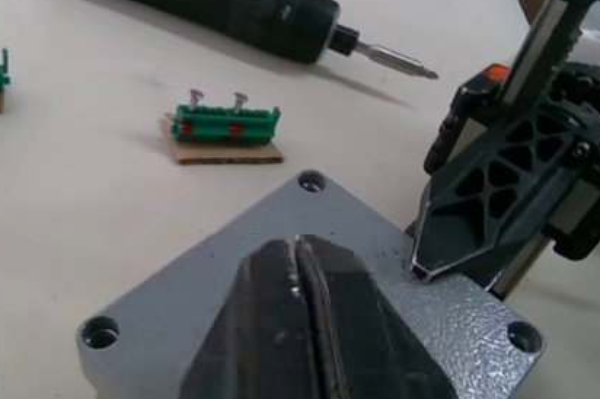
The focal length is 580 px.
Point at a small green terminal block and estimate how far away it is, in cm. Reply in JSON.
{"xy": [197, 124], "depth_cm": 23.7}
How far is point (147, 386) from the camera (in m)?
0.109
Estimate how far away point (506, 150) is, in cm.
15.9
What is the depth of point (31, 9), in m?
0.280
